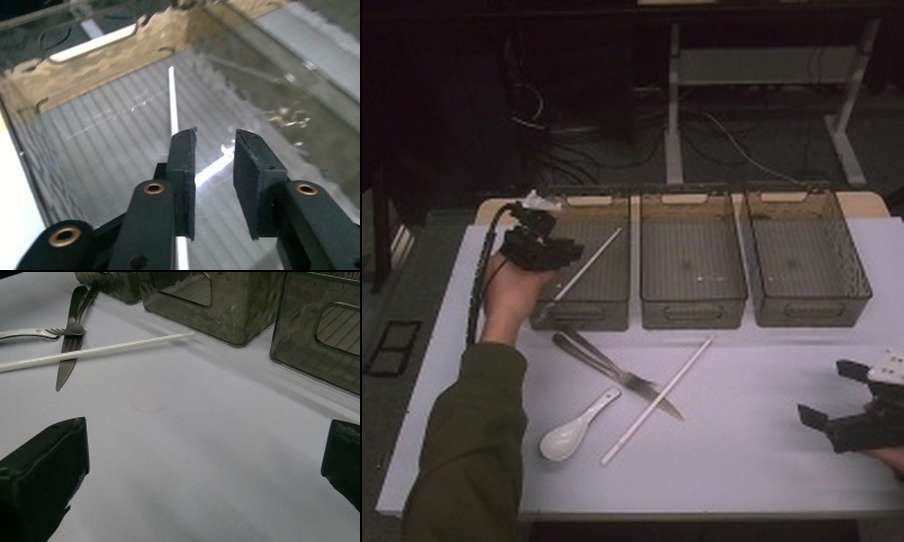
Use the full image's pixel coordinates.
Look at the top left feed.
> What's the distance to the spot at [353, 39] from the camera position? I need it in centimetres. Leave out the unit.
26.7
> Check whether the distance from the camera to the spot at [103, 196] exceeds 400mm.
no
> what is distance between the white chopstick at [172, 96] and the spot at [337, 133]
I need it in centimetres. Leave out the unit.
14.3
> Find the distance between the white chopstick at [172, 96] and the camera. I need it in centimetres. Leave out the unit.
23.6
